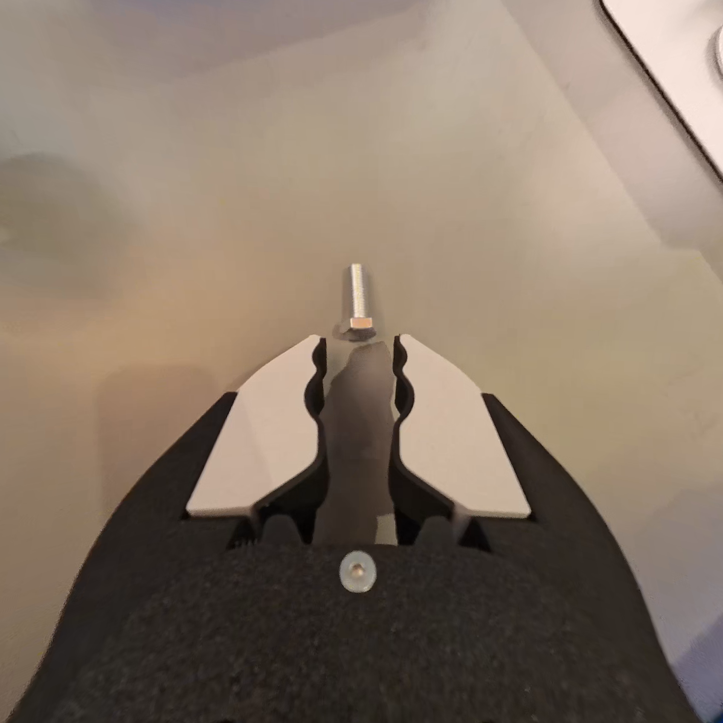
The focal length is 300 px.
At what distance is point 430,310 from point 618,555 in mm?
126

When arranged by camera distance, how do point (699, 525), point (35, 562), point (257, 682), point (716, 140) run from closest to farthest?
point (257, 682) < point (35, 562) < point (699, 525) < point (716, 140)

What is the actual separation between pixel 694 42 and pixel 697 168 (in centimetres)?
9.5

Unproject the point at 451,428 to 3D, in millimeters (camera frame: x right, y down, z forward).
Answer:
(24, 18, 81)

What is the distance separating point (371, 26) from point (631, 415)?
276 mm

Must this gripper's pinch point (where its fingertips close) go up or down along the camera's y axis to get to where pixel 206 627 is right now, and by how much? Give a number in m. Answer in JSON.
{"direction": "down", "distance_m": 0.047}

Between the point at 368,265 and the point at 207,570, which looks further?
the point at 368,265

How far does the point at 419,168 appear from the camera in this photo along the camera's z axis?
176 mm

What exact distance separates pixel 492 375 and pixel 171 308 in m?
0.17

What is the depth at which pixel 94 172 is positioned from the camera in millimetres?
155

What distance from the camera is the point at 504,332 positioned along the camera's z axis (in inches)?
6.53

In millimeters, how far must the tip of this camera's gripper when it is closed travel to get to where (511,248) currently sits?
107

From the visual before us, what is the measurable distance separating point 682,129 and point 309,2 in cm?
25.3

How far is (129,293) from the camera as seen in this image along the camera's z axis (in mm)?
148

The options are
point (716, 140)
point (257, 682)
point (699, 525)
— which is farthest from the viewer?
point (716, 140)

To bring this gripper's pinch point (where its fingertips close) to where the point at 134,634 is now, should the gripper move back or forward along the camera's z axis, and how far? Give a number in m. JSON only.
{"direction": "back", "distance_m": 0.101}

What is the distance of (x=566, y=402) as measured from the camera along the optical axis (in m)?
0.16

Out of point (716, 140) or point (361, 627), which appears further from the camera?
point (716, 140)

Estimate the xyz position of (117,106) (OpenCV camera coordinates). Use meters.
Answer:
(-0.130, -0.136, 0.162)

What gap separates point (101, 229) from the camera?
151 millimetres

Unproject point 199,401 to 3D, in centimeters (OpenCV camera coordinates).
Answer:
(-7.7, 1.9, 14.4)

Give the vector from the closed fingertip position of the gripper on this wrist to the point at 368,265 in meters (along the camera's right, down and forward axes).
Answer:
(0.004, -0.042, 0.020)

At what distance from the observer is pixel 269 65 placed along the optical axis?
0.575 feet

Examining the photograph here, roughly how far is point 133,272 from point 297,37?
0.17 m

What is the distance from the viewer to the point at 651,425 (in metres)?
0.17

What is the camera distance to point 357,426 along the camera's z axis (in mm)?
150
